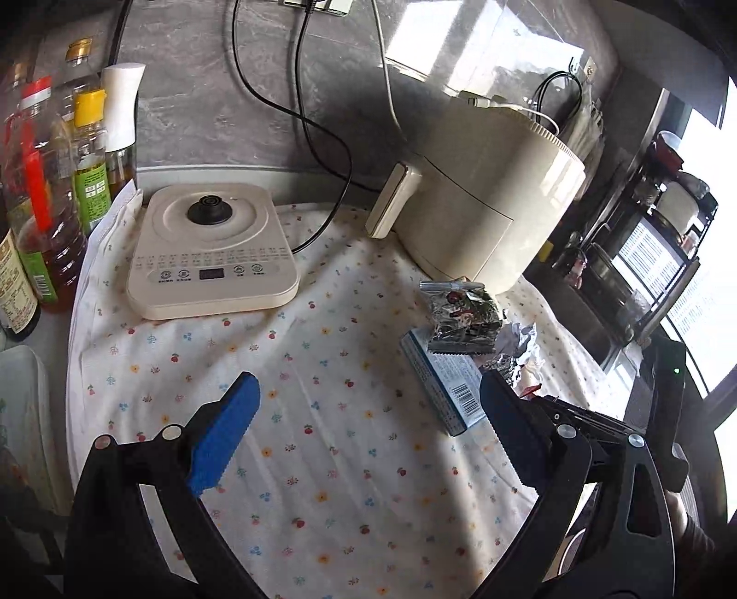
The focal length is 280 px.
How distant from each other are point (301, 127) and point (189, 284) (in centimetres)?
27.7

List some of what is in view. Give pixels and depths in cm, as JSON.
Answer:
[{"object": "blue-and-white box", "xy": [442, 383], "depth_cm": 22.6}, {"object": "silver wrapper", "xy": [463, 318], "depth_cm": 25.4}]

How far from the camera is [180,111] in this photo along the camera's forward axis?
0.248 meters

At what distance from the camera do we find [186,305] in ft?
0.650

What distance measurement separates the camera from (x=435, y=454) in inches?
7.92

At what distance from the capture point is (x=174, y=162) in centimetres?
29.4

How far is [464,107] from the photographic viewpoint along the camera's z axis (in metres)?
0.285

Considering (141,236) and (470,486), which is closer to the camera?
(470,486)

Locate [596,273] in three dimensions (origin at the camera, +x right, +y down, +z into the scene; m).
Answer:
(0.652, -0.061, 0.613)

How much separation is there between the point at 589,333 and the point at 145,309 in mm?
896

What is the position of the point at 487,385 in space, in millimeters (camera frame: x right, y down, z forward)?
(48, 36, 102)

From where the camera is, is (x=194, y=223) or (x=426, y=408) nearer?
(x=426, y=408)

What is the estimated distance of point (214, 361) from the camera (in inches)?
7.71

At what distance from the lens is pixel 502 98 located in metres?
0.262

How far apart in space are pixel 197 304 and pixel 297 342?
9.3cm

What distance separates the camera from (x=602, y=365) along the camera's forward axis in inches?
16.53

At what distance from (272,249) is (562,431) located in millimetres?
281

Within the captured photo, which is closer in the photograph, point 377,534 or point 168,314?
point 377,534
